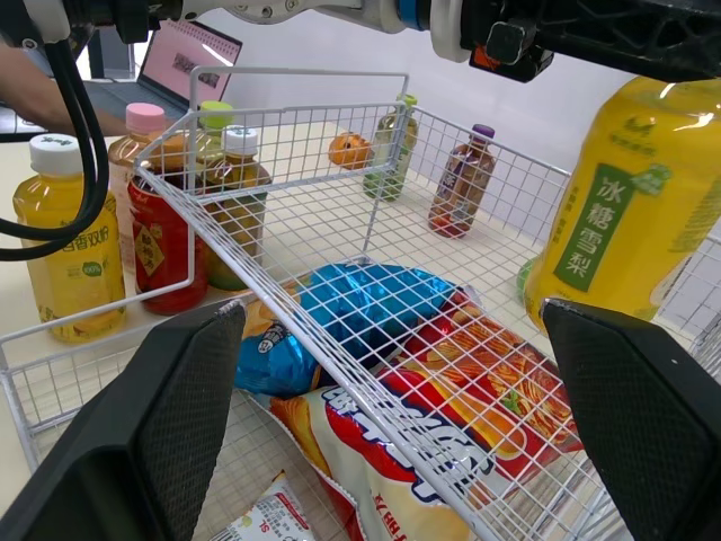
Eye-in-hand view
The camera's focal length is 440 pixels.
Horizontally in the photo, is the path from the purple-capped bottle at (469,168) to the white cap at (53,151) to the right or to the left?
Left
Seen from the camera, does the yellow bottle at (639,209) have to move closer or farther to get over to the white cap at (53,151)?
Farther
If a person carried the yellow bottle at (639,209) to the purple-capped bottle at (469,168), would they be moving it farther from the camera or closer to the camera?
Farther
